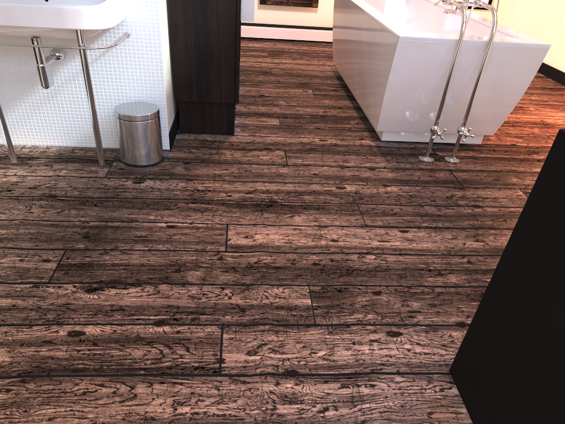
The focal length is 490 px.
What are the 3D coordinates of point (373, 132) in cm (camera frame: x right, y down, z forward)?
(59, -64, 316)

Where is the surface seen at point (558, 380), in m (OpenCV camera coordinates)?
(0.55, 0.30, 0.98)

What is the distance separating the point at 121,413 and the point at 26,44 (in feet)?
5.24

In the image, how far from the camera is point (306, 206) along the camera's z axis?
227 centimetres

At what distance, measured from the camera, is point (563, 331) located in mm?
962

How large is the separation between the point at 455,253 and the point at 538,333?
0.99m

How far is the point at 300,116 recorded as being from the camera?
3353 millimetres

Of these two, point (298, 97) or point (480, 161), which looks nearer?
point (480, 161)

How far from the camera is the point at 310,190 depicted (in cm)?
241

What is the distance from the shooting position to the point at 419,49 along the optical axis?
2.51 meters

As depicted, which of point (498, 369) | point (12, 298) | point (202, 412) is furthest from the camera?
point (12, 298)

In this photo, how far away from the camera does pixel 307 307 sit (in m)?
1.67

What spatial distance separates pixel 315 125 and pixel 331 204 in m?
1.09

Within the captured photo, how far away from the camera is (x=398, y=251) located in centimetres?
200

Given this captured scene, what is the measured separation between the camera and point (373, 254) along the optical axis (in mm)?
1970

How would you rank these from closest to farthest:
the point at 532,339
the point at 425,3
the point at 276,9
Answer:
the point at 532,339, the point at 425,3, the point at 276,9

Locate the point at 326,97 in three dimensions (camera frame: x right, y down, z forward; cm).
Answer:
(34, -103, 377)

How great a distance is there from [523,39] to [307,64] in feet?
7.73

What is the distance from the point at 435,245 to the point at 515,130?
182 centimetres

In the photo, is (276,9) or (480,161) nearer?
(480,161)

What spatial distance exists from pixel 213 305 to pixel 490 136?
7.97ft

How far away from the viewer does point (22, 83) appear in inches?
96.8

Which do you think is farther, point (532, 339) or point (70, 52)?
point (70, 52)
